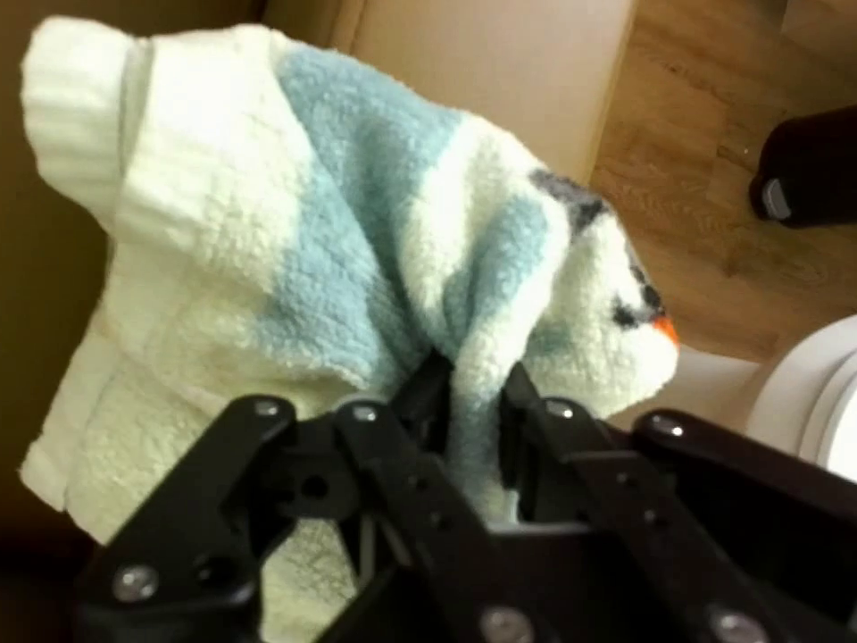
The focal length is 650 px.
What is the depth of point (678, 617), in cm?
7.5
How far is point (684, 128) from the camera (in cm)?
111.3
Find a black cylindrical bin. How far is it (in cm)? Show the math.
Location: (834, 177)
Opposite edges: (830, 111), (837, 223)
Size in the image = √((837 - 830)² + (223 - 111)²) = 112 px
True size ≈ 18.6 cm
Distance = focal length × true size / size in the image = 650 × 18.6 / 112 = 107.9 cm
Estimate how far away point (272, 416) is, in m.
0.123
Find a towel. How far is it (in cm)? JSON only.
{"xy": [346, 230], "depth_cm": 15.2}
